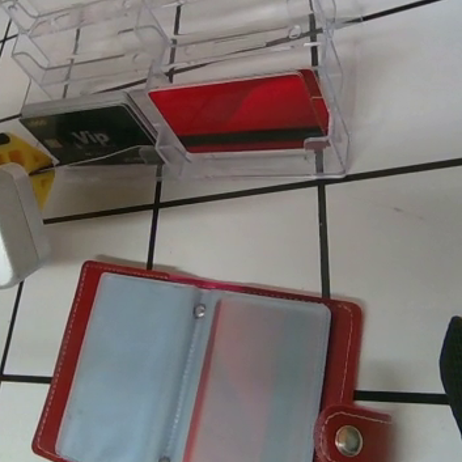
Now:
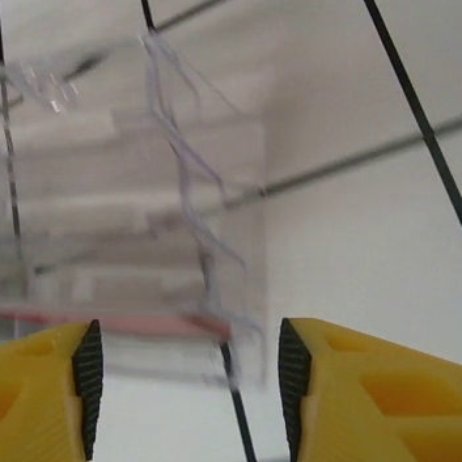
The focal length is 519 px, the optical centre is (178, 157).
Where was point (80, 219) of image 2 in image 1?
[225, 35]
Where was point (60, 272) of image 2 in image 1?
[202, 68]
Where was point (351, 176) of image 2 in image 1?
[436, 4]
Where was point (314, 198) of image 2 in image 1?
[405, 18]
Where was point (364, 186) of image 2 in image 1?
[444, 10]
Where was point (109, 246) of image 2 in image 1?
[243, 51]
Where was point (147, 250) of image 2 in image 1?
[272, 52]
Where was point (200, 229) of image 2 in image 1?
[315, 39]
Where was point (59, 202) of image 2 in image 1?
[211, 26]
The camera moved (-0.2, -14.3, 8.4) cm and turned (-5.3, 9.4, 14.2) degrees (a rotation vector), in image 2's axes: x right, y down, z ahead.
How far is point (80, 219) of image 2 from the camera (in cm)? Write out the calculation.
Match in image 1: (225, 35)
Lens distortion: small
Corrected for the turn = (225, 35) rotated by (5.3, -9.4, -14.2) degrees = (102, -15)
Shift in y = -15 - 219 = -234 px
Pixels from centre = -15 - 157 = -172 px
Depth = (focal length · move down - pixels from centre · move ahead) / shift = (519 · (-14.3) - (-172) · 8.4) / (-234) = (-7421.7 - (-1444.8)) / (-234) = -5976.9 / (-234) = 25.5 cm
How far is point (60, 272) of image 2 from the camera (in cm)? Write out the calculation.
Match in image 1: (202, 68)
Lens distortion: small
Corrected for the turn = (202, 68) rotated by (5.3, -9.4, -14.2) degrees = (88, 24)
Shift in y = 24 - 272 = -248 px
Pixels from centre = 24 - 157 = -133 px
Depth = (focal length · move down - pixels from centre · move ahead) / shift = (519 · (-14.3) - (-133) · 8.4) / (-248) = (-7421.7 - (-1117.2)) / (-248) = -6304.5 / (-248) = 25.4 cm
